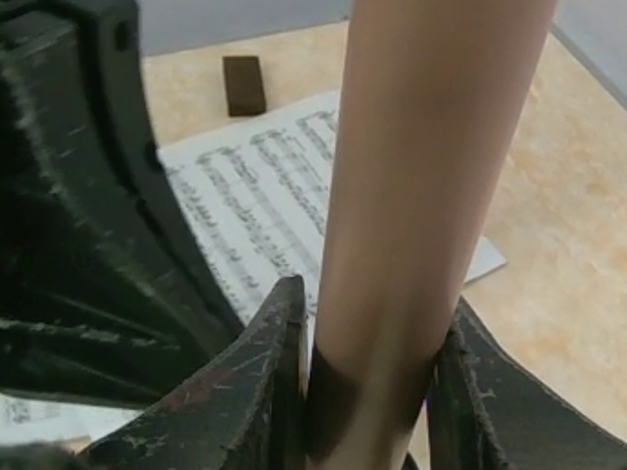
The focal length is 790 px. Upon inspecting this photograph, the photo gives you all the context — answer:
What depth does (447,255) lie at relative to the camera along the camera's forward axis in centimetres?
9.6

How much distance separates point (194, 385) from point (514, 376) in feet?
0.140

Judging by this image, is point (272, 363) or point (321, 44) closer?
point (272, 363)

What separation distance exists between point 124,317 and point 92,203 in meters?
0.033

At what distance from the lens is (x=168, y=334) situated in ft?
0.676

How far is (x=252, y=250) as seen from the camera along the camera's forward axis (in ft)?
1.795

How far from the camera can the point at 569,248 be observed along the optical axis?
0.572 m

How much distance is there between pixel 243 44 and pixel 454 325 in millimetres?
605

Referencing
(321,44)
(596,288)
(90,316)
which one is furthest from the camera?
(321,44)

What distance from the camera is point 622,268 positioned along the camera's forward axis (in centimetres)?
56.4

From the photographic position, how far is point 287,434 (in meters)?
0.124

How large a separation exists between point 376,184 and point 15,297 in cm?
14.4

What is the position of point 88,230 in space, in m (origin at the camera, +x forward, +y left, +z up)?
(0.188, 0.051, 0.001)

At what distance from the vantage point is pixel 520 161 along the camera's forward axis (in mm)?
628

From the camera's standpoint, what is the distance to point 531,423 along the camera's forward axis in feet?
0.292

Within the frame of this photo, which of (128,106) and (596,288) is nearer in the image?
(128,106)

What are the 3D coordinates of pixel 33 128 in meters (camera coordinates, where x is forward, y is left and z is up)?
(0.174, 0.059, 0.023)

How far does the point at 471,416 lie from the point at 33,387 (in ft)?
0.499

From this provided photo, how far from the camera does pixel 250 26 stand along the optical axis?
76.3cm

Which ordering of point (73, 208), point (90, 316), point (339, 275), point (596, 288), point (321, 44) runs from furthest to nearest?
point (321, 44)
point (596, 288)
point (90, 316)
point (73, 208)
point (339, 275)

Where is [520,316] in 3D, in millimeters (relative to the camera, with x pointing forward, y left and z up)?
(530, -142, -55)

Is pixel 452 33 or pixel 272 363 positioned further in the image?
pixel 272 363

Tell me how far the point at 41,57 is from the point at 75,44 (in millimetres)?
15
